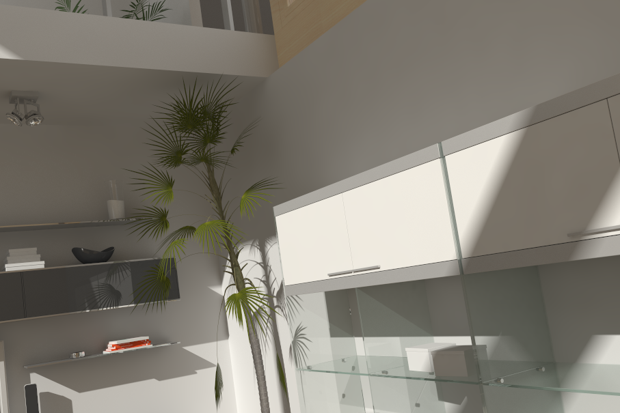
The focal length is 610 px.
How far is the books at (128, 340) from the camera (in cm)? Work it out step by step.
Edge pixels: (108, 343), (148, 337)
Real span ~ 28.2 cm
Apparent span = sqrt((148 - 108)**2 + (343 - 337)**2) = 40 px
Distance from the camera = focal length * real span / apparent span = 610 * 28.2 / 40 = 430.1 cm
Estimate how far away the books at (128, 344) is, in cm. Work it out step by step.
Edge pixels: (107, 348), (151, 342)
Real span ~ 30.6 cm
Apparent span = sqrt((151 - 107)**2 + (348 - 342)**2) = 44 px
Distance from the camera = focal length * real span / apparent span = 610 * 30.6 / 44 = 424.2 cm
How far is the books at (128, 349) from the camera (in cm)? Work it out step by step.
Edge pixels: (102, 353), (153, 346)
Real span ~ 35.7 cm
Apparent span = sqrt((153 - 102)**2 + (353 - 346)**2) = 51 px
Distance from the camera = focal length * real span / apparent span = 610 * 35.7 / 51 = 427.0 cm
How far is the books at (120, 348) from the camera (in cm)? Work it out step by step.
Edge pixels: (104, 351), (151, 344)
Real span ~ 33.0 cm
Apparent span = sqrt((151 - 104)**2 + (351 - 344)**2) = 48 px
Distance from the camera = focal length * real span / apparent span = 610 * 33.0 / 48 = 419.4 cm
